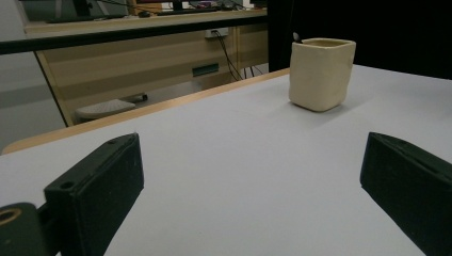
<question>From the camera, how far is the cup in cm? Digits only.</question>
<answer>34.6</answer>
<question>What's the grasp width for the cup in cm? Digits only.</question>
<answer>9.5</answer>
